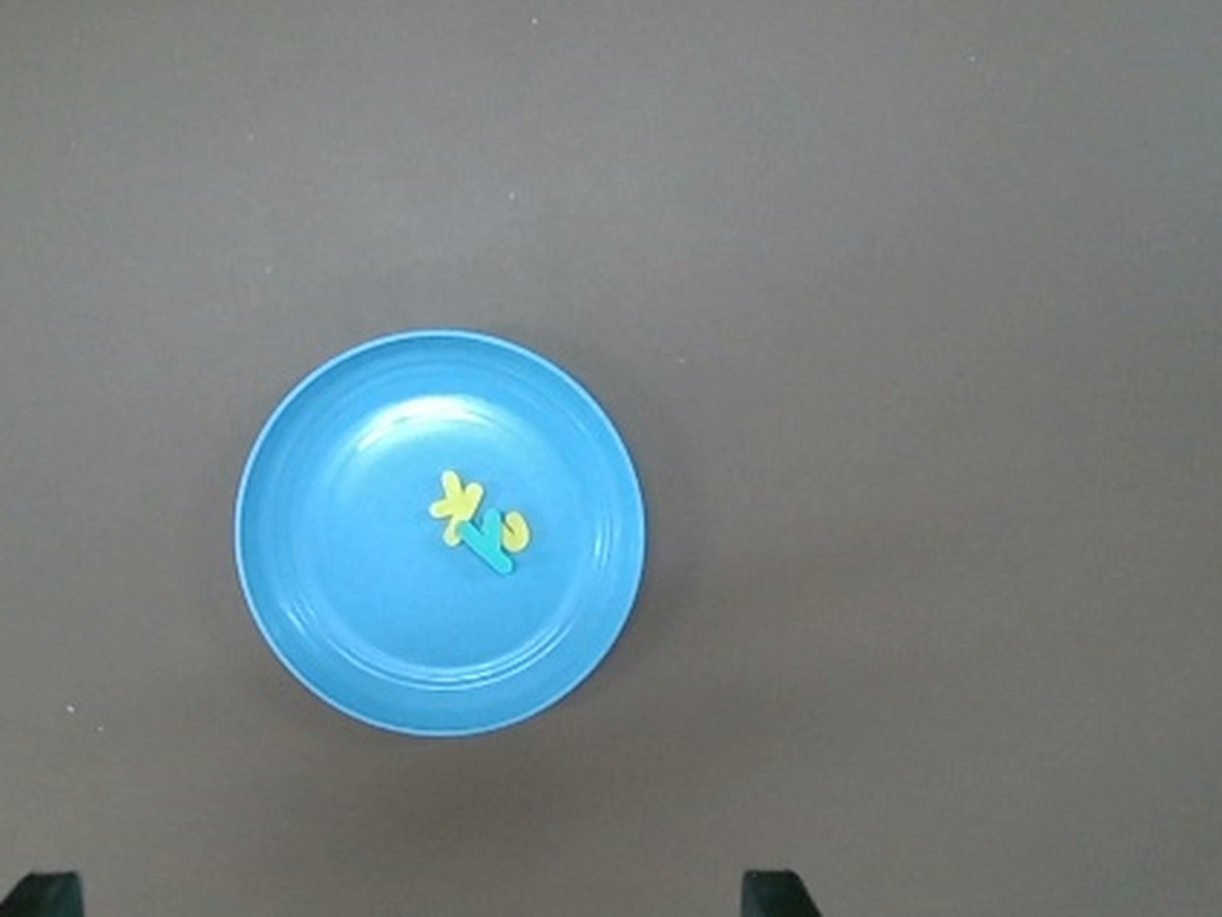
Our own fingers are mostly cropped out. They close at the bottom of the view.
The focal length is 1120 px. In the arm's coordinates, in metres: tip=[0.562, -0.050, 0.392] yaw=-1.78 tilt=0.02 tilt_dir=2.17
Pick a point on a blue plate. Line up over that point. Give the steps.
Blue plate: at (441, 504)
Where the gripper would land: (479, 518)
Error right in the picture ≈ -0.019 m
Error up in the picture ≈ 0.007 m
Picture right, in the arm's axes = (cos(yaw), sin(yaw)) = (cos(-1.78), sin(-1.78)) = (-0.208, -0.978)
Picture up, in the arm's axes = (-sin(yaw), cos(yaw)) = (0.978, -0.208)
Move = error right × picture right + error up × picture up = -0.019 × (-0.208, -0.978) + 0.007 × (0.978, -0.208) = (0.011, 0.017) m
Goal = tip + move = (0.562, -0.050) + (0.011, 0.017) = (0.573, -0.033) m
Length of the move = √(0.011² + 0.017²) = 0.02025 m
Lined up already (within 0.02 m)? 0.02025 ≥ 0.02, so no
